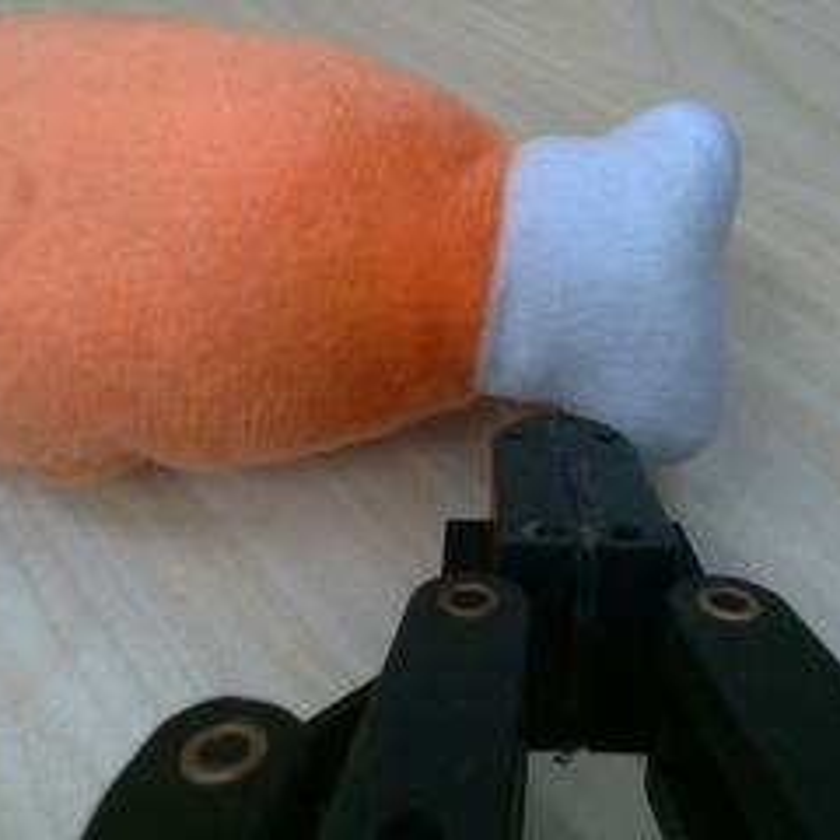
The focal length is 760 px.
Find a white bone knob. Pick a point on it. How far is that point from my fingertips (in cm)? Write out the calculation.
Where the fingertips would meet: at (538, 463), depth ~ 11.2 cm
White bone knob: at (624, 264), depth ~ 9.3 cm
Forward = object depth - fingertip depth = 9.3 - 11.2 = -1.9 cm
Right of the fingertips ~ 0.9 cm
Down from the fingertips ~ -2.5 cm
Total distance = sqrt(forward**2 + right**2 + down**2) = sqrt((-1.9)**2 + 0.9**2 + (-2.5)**2) = 3.3 cm
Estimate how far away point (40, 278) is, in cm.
9.3
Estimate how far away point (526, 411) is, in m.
0.12
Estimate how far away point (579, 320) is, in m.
0.09
